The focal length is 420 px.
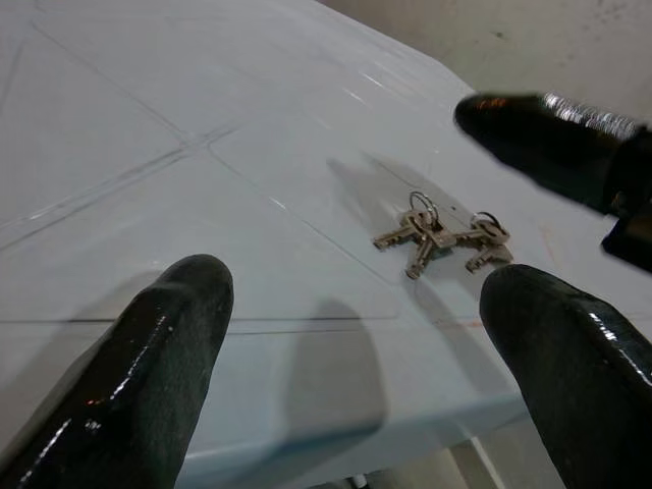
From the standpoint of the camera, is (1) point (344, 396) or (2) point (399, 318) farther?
(2) point (399, 318)

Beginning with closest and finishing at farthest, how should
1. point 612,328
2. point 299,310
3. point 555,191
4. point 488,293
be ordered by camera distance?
point 612,328
point 488,293
point 299,310
point 555,191

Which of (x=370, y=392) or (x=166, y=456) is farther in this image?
(x=370, y=392)

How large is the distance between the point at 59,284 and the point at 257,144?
12.9 centimetres

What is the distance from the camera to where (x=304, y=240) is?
6.50 inches

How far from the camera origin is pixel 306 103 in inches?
11.67

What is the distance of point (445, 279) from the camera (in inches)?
7.64

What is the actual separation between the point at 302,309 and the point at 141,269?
0.165 ft

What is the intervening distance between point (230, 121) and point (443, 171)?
0.176m

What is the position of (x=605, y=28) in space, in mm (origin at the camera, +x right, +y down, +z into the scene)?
(613, -484, 910)

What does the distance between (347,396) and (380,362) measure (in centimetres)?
2.1

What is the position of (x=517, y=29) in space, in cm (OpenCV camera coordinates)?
(48.3, -56.0, 105.6)

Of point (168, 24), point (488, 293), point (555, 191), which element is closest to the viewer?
point (488, 293)

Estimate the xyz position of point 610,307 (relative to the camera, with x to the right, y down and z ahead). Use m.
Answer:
(0.050, 0.011, 0.073)

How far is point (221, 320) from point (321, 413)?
0.038 metres

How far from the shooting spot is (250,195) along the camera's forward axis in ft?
0.563

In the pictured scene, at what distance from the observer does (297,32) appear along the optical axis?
480 mm

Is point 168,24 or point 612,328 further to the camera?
point 168,24

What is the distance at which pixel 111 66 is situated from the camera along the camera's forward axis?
0.200 meters

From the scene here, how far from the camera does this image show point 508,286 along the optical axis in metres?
0.094

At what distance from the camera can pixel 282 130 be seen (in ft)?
0.781

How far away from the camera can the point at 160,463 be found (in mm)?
66

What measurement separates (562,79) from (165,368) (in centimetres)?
113.9
